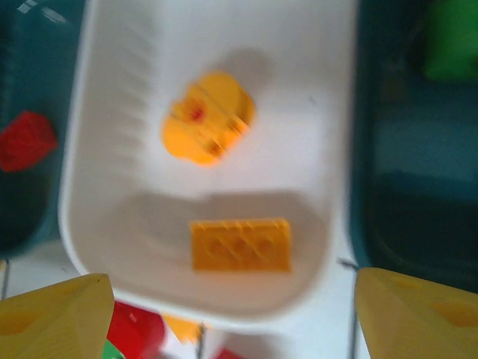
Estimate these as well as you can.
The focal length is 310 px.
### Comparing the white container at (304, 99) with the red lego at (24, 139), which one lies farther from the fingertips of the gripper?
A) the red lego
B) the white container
A

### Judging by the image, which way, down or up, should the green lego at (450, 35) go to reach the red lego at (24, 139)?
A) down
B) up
A

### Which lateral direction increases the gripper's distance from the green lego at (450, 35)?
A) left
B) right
A

